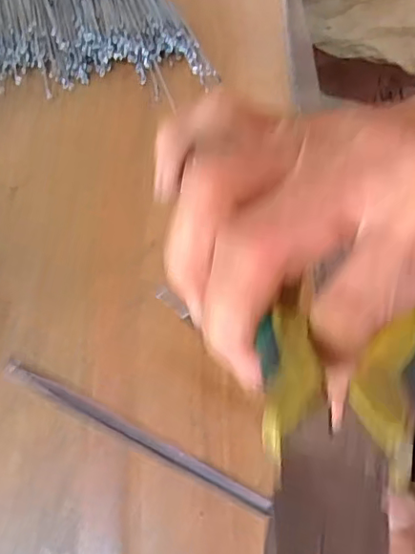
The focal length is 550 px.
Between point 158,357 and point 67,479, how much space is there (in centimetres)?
6.3

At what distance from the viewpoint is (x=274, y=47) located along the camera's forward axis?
32.6cm

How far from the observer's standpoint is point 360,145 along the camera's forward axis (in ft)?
0.51

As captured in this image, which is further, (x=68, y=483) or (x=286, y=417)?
(x=68, y=483)

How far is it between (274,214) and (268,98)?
6.90 inches

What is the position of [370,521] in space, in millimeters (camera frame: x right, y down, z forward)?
(31, 47, 119)

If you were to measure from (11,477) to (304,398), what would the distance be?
0.497ft

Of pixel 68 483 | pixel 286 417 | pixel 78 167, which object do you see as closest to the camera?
pixel 286 417

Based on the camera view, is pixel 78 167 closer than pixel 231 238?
No

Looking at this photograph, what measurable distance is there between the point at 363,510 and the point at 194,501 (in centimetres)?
13.1

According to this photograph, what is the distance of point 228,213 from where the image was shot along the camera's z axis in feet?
0.52

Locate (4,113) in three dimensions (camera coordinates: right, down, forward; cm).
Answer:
(-11.5, -9.3, 29.2)

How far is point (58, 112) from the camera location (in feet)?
0.97

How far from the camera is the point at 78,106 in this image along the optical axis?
0.974 feet

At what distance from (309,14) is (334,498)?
16.09 inches

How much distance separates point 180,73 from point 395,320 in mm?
217

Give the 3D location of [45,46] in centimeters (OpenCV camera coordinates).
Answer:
(-9.3, -13.3, 29.5)

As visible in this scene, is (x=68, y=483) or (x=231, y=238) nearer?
(x=231, y=238)

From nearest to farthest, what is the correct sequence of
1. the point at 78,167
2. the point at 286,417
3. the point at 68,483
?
the point at 286,417 → the point at 68,483 → the point at 78,167

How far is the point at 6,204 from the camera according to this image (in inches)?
10.74

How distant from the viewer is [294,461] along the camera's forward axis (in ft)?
0.43

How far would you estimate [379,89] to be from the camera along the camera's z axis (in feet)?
1.83

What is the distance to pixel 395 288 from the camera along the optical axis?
0.15 m
